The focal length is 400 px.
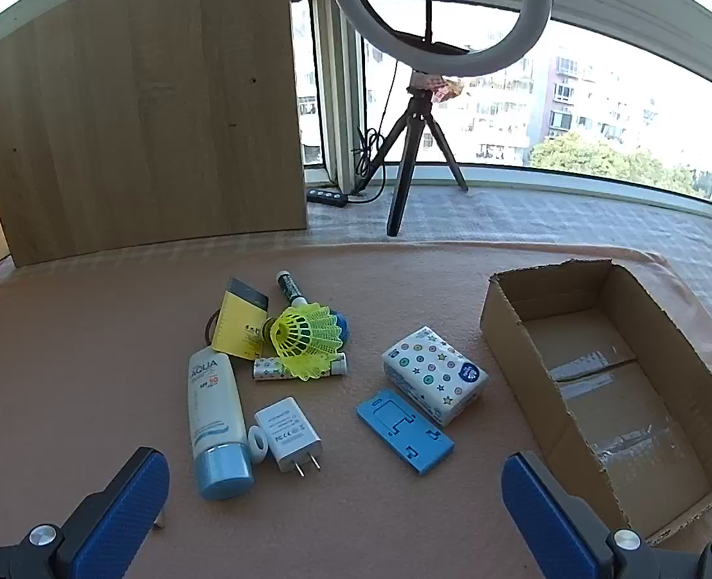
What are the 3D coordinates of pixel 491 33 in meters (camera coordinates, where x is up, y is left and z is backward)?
(0.309, -0.164, -0.383)

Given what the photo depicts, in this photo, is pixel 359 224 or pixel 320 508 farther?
pixel 359 224

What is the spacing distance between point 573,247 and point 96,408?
1.976 ft

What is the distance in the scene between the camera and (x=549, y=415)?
256 millimetres

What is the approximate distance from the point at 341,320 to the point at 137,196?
0.359m

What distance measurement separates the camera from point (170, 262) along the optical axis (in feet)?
1.611

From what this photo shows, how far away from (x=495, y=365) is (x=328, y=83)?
1.429 feet

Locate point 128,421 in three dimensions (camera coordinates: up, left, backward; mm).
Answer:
(-115, 206, -301)

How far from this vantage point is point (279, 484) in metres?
0.262

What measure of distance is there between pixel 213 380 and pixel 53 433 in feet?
0.623

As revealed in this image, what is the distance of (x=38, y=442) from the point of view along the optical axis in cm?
27.5

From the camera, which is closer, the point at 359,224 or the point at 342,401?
the point at 342,401

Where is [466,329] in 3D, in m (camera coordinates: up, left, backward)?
(-0.037, -0.109, -0.380)

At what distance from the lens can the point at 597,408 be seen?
0.294 metres

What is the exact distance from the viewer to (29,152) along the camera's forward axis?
44.0 cm

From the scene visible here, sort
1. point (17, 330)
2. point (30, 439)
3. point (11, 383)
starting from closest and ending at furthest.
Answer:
point (30, 439) → point (11, 383) → point (17, 330)

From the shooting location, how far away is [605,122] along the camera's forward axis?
1.942 feet

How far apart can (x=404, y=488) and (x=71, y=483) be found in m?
0.283

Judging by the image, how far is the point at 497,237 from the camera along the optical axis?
51.4 centimetres

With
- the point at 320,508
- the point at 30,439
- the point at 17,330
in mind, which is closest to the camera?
the point at 320,508

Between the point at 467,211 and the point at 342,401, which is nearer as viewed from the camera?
the point at 342,401

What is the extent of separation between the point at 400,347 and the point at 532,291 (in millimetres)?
148

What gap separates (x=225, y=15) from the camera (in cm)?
38.9
